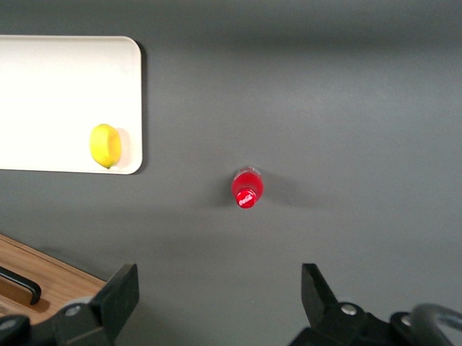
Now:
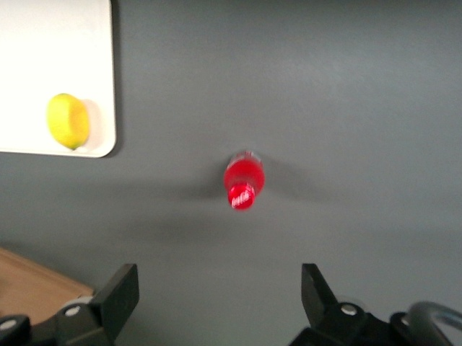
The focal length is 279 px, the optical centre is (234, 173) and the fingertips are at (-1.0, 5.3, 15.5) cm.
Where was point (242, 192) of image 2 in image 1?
[246, 196]
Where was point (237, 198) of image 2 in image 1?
[243, 200]
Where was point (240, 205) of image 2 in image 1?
[245, 204]
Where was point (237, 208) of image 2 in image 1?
[243, 207]
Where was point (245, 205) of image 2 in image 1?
[249, 204]
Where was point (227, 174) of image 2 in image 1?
[234, 184]
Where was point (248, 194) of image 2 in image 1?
[251, 197]
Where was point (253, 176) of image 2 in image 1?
[254, 185]
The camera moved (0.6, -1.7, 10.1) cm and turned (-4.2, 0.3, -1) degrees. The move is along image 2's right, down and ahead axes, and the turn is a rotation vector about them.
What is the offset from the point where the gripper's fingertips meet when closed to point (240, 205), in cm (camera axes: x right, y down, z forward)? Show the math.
In image 1: (245, 204)
Lens distortion: small
Without the rotation = (245, 204) rotated by (4.2, -0.3, 1) degrees = (243, 184)
Parallax in y = 184 - 205 = -21 px
Pixels from centre = 184 - 173 = 11 px
Depth = (focal length × move down - pixels from centre × move ahead) / parallax = (279 × (-1.7) - 11 × 10.1) / (-21) = (-474.3 - 111.1) / (-21) = -585.4 / (-21) = 27.9 cm
Right of the camera = (x - centre x) × depth / focal length = (240 - 234) × 27.9 / 279 = 0.6 cm
Down from the camera = (y - centre y) × depth / focal length = (205 - 173) × 27.9 / 279 = 3.2 cm
Offset = (right, down, depth) - fingertips = (0.6, 3.2, 27.9) - (-1.0, 5.3, 15.5) = (1.6, -2.1, 12.4) cm
Would the fingertips close on that exact spot? no
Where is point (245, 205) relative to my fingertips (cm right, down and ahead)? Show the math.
In image 1: (249, 204)
Lens distortion: small
Without the rotation = (249, 204) rotated by (4.2, -0.3, 1) degrees = (247, 184)
Parallax in y = 184 - 205 = -21 px
Pixels from centre = 184 - 173 = 11 px
Depth = (focal length × move down - pixels from centre × move ahead) / parallax = (279 × (-1.7) - 11 × 10.1) / (-21) = (-474.3 - 111.1) / (-21) = -585.4 / (-21) = 27.9 cm
Right of the camera = (x - centre x) × depth / focal length = (245 - 234) × 27.9 / 279 = 1.1 cm
Down from the camera = (y - centre y) × depth / focal length = (205 - 173) × 27.9 / 279 = 3.2 cm
Offset = (right, down, depth) - fingertips = (1.1, 3.2, 27.9) - (-1.0, 5.3, 15.5) = (2.1, -2.1, 12.4) cm
Would the fingertips close on that exact spot? no
